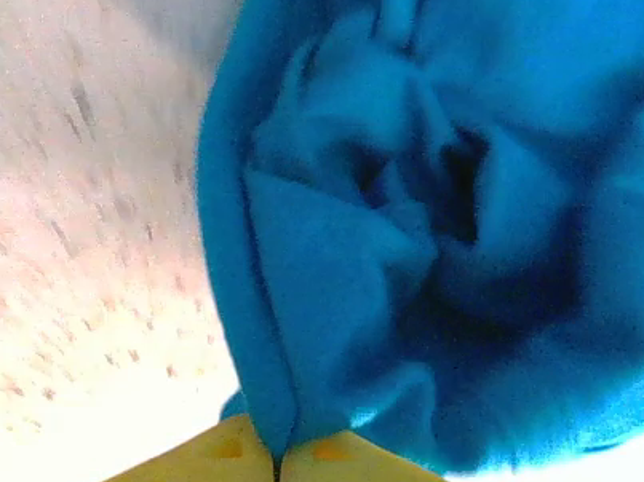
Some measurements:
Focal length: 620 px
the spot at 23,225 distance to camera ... 152 mm
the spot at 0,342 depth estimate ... 155 mm
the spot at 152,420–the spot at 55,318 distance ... 40 mm
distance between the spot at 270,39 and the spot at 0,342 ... 104 mm
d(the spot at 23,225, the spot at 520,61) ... 128 mm
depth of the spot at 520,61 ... 150 mm
